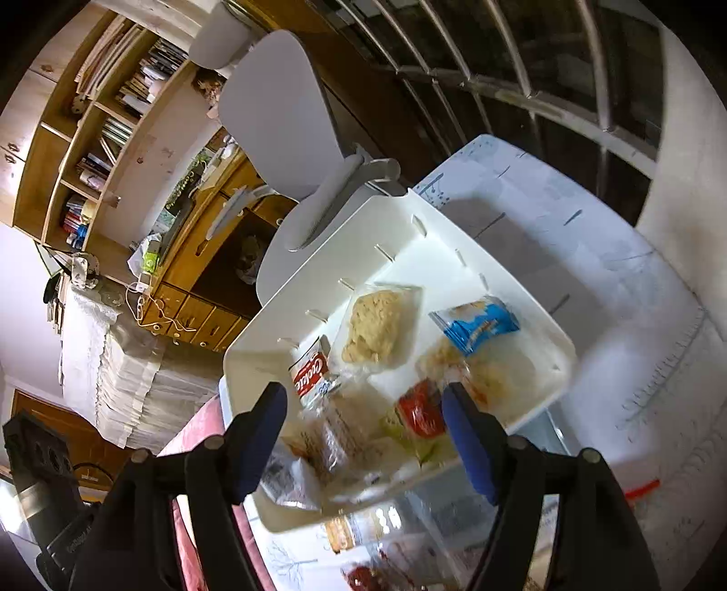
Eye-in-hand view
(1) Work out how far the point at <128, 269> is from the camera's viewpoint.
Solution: It's 114.9 centimetres away.
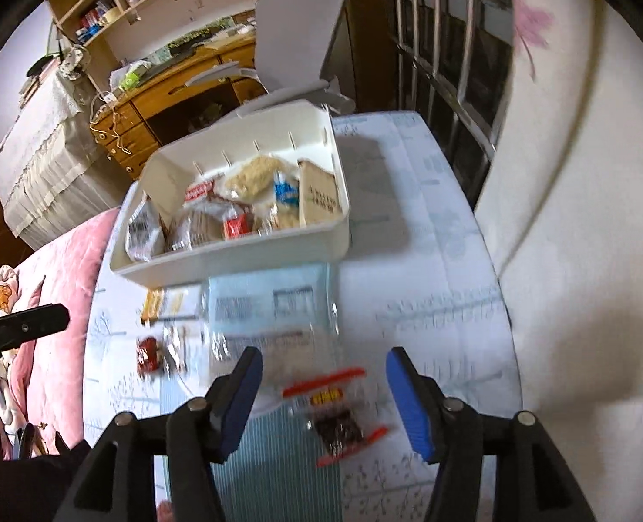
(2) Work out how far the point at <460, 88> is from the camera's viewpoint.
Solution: It's 33.1 centimetres away.
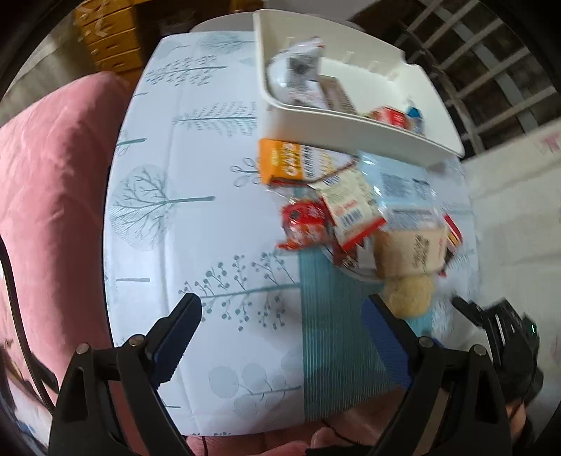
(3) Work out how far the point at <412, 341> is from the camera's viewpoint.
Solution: It's 6.6 centimetres away.
